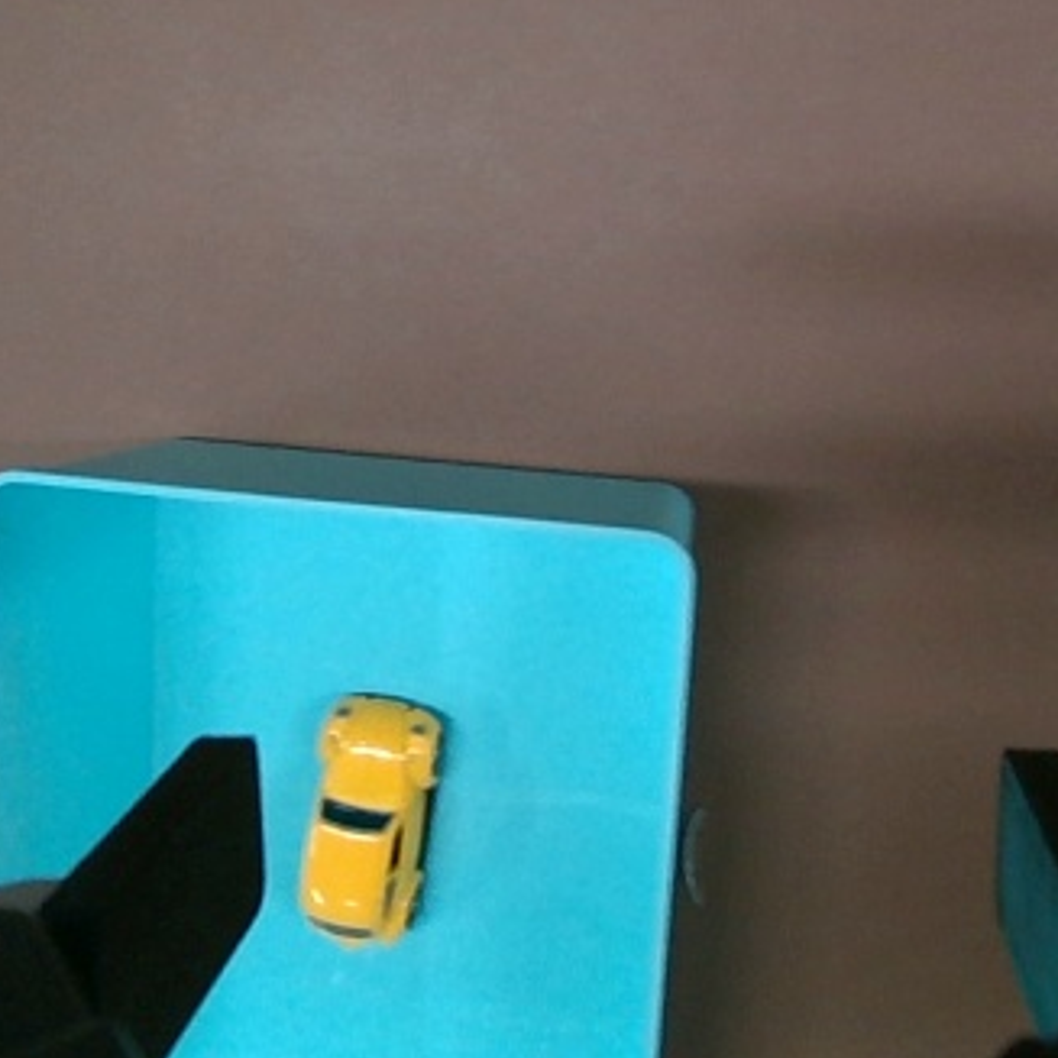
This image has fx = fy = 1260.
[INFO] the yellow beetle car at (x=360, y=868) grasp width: 4cm
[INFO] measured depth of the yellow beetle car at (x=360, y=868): 50cm
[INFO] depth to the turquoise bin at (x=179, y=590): 53cm
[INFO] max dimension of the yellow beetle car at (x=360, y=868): 10cm
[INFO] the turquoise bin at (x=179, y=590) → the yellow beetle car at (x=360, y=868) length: 14cm
